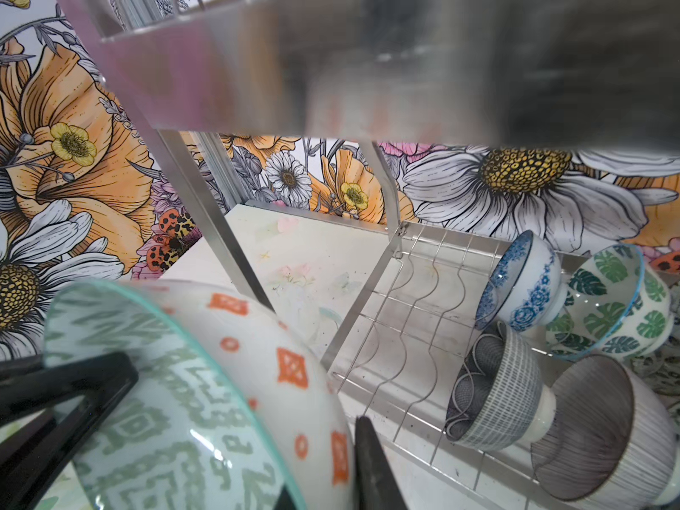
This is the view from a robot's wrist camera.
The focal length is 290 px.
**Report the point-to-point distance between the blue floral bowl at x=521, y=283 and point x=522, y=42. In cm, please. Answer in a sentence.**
I get 27.2 centimeters.

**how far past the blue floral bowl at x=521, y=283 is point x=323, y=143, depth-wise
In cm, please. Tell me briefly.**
Approximately 27.3 centimeters.

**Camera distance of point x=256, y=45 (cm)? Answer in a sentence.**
I'd say 7.6 centimeters.

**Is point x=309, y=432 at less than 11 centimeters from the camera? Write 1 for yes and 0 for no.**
1

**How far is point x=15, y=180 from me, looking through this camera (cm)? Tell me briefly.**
Approximately 44.1 centimeters.

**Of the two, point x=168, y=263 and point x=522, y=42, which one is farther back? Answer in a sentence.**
Point x=168, y=263, it's more distant.

